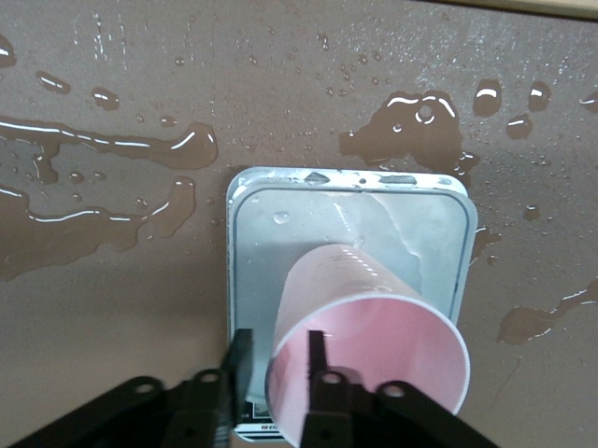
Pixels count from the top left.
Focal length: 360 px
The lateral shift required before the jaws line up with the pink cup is 5.9 centimetres right.
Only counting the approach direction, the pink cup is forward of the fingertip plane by 4.6 centimetres.
